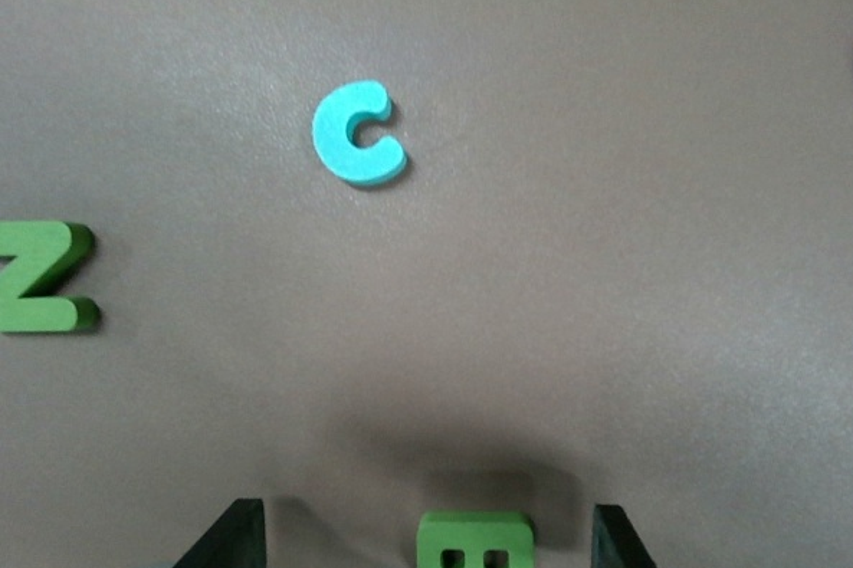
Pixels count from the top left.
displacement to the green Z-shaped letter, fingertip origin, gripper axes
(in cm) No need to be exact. Left: 10 centimetres, up: 7 centimetres and back: 1 centimetre
